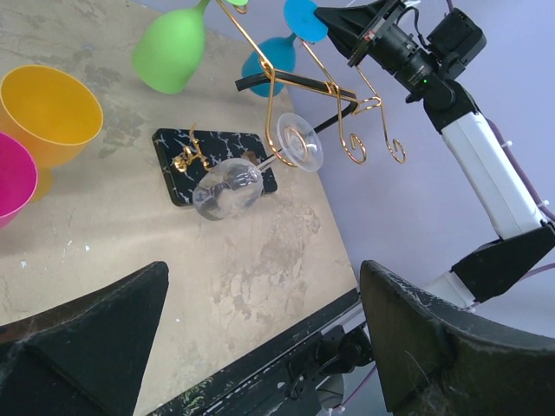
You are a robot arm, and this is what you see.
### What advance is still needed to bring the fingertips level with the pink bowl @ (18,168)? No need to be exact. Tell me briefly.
About 142mm along the axis.

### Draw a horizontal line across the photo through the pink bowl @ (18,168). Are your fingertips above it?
No.

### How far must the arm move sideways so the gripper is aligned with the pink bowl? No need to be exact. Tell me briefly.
Maybe 220mm left.

